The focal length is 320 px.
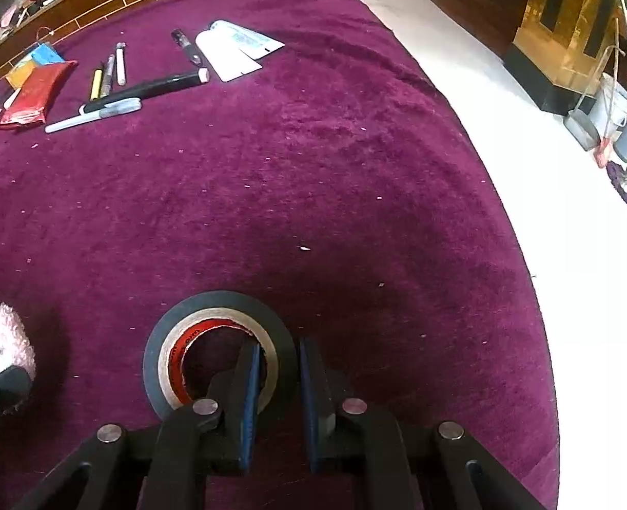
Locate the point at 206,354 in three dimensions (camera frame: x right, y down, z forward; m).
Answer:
(-0.052, 0.048, 0.143)

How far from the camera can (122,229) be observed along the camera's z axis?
18.3 centimetres

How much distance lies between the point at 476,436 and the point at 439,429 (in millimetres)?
84

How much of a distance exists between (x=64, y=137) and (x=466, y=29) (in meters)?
2.592

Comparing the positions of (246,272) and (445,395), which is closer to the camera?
(445,395)

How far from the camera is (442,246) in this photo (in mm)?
165

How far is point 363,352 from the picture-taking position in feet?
0.477

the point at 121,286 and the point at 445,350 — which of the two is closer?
the point at 445,350

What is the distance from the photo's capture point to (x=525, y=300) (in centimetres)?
15.1

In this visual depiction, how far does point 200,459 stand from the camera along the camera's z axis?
59 mm

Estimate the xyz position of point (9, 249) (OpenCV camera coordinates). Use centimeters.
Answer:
(-26.4, -0.7, 18.2)

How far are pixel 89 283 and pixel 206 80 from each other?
20.3 centimetres

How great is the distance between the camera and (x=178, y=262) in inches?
6.71

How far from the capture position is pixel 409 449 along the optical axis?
6.7 centimetres

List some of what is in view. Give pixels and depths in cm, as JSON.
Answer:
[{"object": "purple bench", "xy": [293, 184], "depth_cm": 19.1}, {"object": "black tape roll", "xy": [216, 353], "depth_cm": 14.3}]

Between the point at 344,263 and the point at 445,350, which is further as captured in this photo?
the point at 344,263

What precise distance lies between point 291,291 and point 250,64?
22.6 cm

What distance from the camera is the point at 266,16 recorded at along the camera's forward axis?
0.318m
